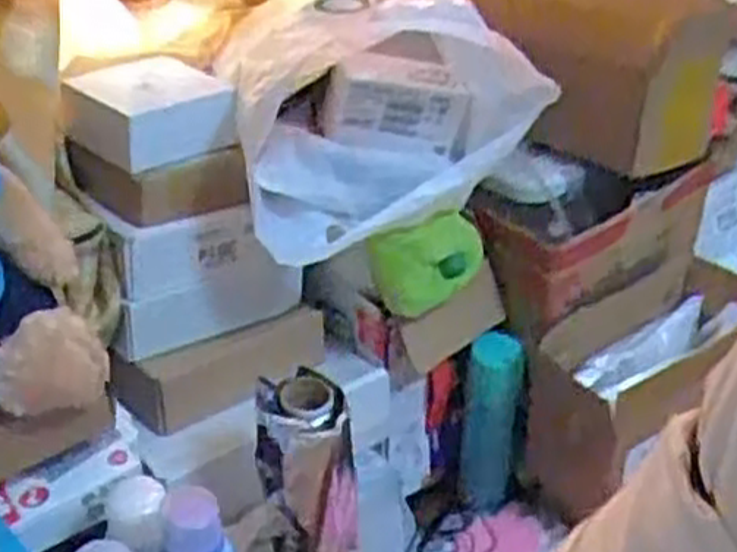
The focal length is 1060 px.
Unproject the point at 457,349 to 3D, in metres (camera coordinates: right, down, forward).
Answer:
(0.072, 0.060, 0.890)

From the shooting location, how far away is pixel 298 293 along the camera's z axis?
852 millimetres

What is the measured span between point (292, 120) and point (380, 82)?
74 millimetres

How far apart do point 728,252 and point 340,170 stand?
535mm

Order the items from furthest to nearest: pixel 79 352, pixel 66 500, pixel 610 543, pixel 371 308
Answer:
pixel 371 308 → pixel 66 500 → pixel 79 352 → pixel 610 543

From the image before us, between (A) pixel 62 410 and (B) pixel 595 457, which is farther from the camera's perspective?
(B) pixel 595 457

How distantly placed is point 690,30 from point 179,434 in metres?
0.523

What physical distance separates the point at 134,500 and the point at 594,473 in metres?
0.392

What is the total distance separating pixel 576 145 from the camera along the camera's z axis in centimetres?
87.9

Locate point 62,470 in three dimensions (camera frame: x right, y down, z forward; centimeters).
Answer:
(-19.6, 12.5, 67.0)

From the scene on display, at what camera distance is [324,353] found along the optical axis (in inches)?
34.79

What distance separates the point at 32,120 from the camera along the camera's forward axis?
0.769 meters

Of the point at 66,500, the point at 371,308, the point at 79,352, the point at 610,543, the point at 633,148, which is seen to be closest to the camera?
the point at 610,543

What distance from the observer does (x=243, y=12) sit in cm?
91.3

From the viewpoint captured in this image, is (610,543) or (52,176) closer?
(610,543)

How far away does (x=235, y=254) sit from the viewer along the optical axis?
0.818 m

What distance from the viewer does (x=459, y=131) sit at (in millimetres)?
818

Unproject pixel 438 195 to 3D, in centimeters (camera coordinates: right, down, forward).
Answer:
(5.0, -5.9, 78.5)

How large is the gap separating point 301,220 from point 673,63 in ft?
1.146

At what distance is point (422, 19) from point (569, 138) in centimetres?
21.7

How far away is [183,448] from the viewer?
772 millimetres

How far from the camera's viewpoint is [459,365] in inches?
35.85

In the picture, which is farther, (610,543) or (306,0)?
(306,0)
